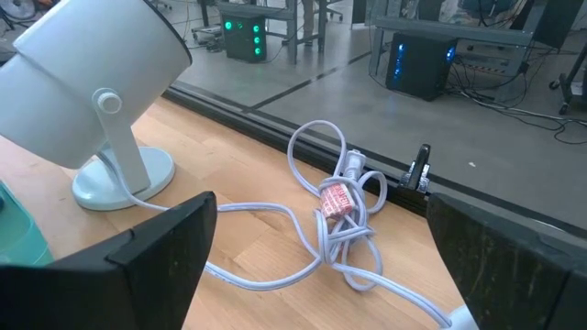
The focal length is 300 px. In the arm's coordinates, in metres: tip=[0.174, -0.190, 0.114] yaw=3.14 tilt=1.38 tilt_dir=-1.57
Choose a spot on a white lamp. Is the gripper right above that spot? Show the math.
White lamp: pixel (103, 55)
Going straight down, the gripper lands: below the image
Offset right in the image ≈ -0.163 m
Offset up in the image ≈ 0.166 m
Image right, in the arm's axes = (cos(yaw), sin(yaw)) = (cos(3.14), sin(3.14)) = (-1.000, 0.002)
Image up, in the arm's axes = (-sin(yaw), cos(yaw)) = (-0.002, -1.000)
Move = offset right · image right + offset up · image up = -0.163 · (-1.000, 0.002) + 0.166 · (-0.002, -1.000) = (0.163, -0.166) m
New position = tip + move = (0.174, -0.190) + (0.163, -0.166) = (0.337, -0.356) m
Distance to move = √(0.163² + (-0.166)²) = 0.233 m
Lined up (within 0.02 m)? 0.233 ≥ 0.02, so no
